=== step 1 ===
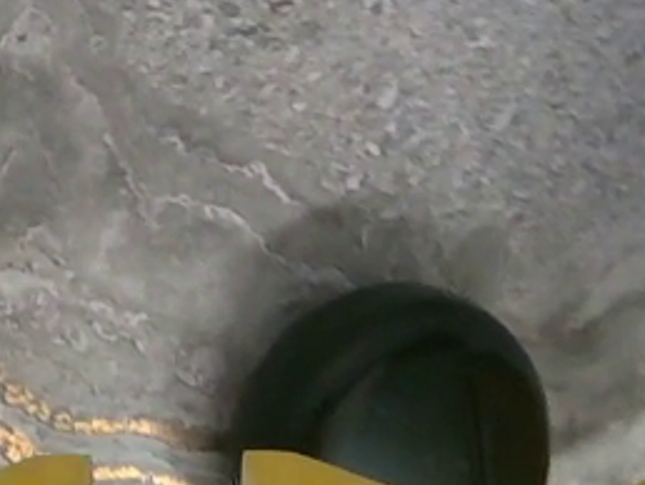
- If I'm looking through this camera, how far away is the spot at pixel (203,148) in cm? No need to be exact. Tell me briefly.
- 14 centimeters, roughly.
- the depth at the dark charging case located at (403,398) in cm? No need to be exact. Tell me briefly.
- Around 14 centimeters.
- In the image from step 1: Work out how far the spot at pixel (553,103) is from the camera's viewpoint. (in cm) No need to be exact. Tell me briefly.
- Around 17 centimeters.
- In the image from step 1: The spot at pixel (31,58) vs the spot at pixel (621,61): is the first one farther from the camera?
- No.
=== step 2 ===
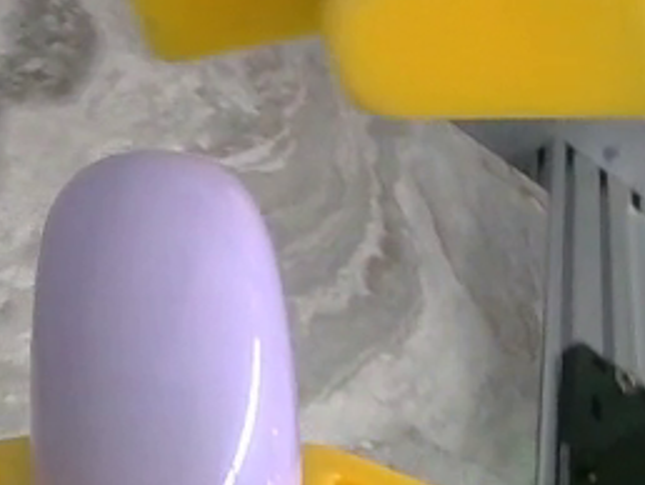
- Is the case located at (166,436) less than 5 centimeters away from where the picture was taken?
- No.
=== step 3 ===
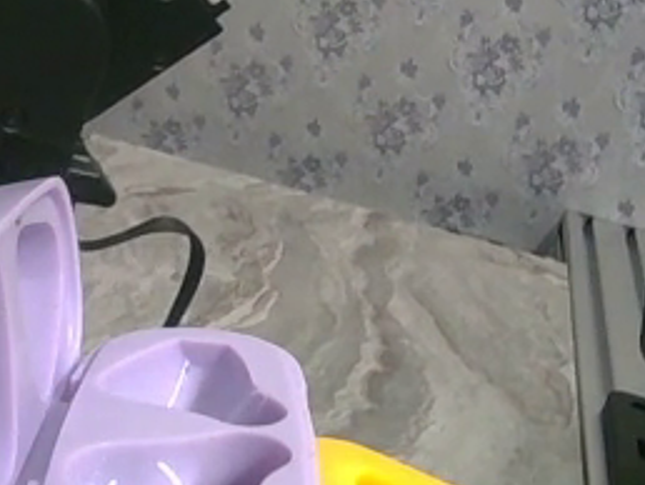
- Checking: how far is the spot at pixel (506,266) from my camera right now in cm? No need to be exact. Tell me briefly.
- Roughly 68 centimeters.
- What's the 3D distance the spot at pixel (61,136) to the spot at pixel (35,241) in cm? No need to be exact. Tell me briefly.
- Looks like 14 centimeters.
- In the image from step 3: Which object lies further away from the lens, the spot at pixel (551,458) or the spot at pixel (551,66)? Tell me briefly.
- Farther: the spot at pixel (551,66)
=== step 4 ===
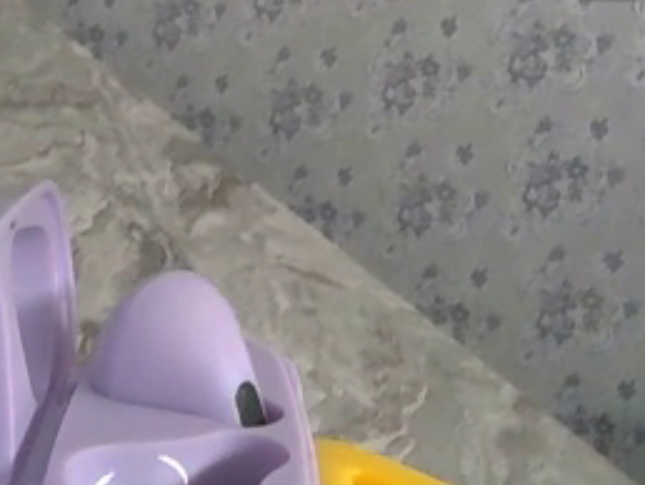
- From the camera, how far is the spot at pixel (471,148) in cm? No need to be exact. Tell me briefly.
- Roughly 69 centimeters from the viewpoint.
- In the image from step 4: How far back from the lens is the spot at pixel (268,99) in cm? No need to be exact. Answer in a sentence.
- The depth is 73 centimeters.
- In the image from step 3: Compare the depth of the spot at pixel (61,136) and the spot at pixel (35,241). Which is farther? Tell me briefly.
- The spot at pixel (61,136).
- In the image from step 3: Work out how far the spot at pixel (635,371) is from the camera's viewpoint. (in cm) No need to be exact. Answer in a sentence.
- It's about 61 centimeters away.
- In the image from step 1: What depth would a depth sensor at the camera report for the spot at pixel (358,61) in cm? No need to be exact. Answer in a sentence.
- It's roughly 15 centimeters from the lens.
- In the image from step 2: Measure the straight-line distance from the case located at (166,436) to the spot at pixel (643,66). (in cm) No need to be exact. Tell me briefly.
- Close to 7 centimeters.
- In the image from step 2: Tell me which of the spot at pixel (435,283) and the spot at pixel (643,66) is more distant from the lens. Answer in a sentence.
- I'd go with the spot at pixel (435,283).
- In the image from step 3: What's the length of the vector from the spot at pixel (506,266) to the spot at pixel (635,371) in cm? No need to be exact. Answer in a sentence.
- It's about 11 centimeters.
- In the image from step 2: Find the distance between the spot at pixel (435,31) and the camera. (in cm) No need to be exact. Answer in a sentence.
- The camera is 11 centimeters from the spot at pixel (435,31).
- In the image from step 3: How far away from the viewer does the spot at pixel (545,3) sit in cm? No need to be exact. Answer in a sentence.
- The camera is 70 centimeters from the spot at pixel (545,3).
